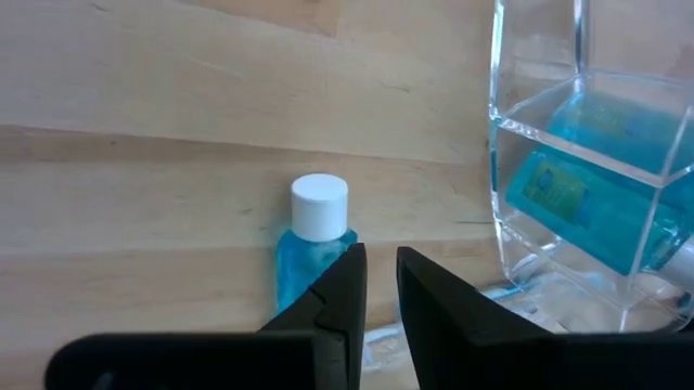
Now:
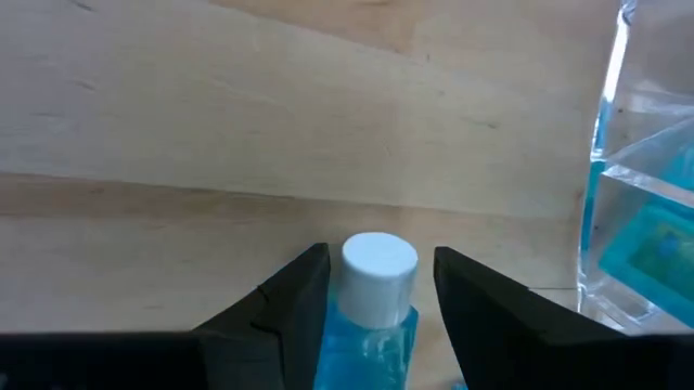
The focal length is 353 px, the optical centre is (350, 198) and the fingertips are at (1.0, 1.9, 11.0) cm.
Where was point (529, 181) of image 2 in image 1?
[442, 133]
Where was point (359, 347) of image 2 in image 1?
[310, 257]
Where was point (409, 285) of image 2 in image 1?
[342, 206]
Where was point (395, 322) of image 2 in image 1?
[334, 236]
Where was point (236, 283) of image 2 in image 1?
[220, 213]
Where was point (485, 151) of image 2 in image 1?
[402, 109]
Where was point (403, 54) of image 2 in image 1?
[332, 37]
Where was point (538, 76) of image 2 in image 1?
[438, 50]
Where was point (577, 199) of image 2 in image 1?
[485, 147]
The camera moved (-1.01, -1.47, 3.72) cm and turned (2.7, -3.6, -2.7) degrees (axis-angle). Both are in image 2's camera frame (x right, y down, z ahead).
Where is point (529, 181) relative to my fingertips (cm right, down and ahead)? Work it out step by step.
Same point in image 1: (442, 133)
Lens distortion: small
Corrected for the turn = (442, 133) rotated by (-2.7, 3.6, 2.7) degrees = (468, 154)
Shift in x = 468 - 529 = -61 px
Pixels from centre = 468 - 350 = 118 px
Depth = (focal length * move right - pixels from centre * move ahead) / shift = (353 * (-1.01) - 118 * 3.72) / (-61) = (-356.53 - 438.96) / (-61) = -795.49 / (-61) = 13.0 cm
Right of the camera = (x - centre x) * depth / focal length = (529 - 350) * 13.0 / 353 = 6.6 cm
Down from the camera = (y - centre y) * depth / focal length = (181 - 198) * 13.0 / 353 = -0.6 cm
From the fingertips = (right, down, depth) - fingertips = (6.6, -0.6, 13.0) - (1.0, 1.9, 11.0) = (5.6, -2.5, 2.0) cm
Between the fingers? no
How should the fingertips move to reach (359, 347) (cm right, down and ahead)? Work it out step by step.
Same point in image 1: (310, 257)
Lens distortion: small
Corrected for the turn = (310, 257) rotated by (-2.7, 3.6, 2.7) degrees = (329, 272)
Shift in y = 272 - 347 = -75 px
Pixels from centre = 272 - 198 = 74 px
Depth = (focal length * move down - pixels from centre * move ahead) / shift = (353 * (-1.47) - 74 * 3.72) / (-75) = (-518.91 - 275.28) / (-75) = -794.19 / (-75) = 10.6 cm
Right of the camera = (x - centre x) * depth / focal length = (359 - 350) * 10.6 / 353 = 0.3 cm
Down from the camera = (y - centre y) * depth / focal length = (347 - 198) * 10.6 / 353 = 4.5 cm
From the fingertips = (right, down, depth) - fingertips = (0.3, 4.5, 10.6) - (1.0, 1.9, 11.0) = (-0.7, 2.6, -0.4) cm
Between the fingers? no
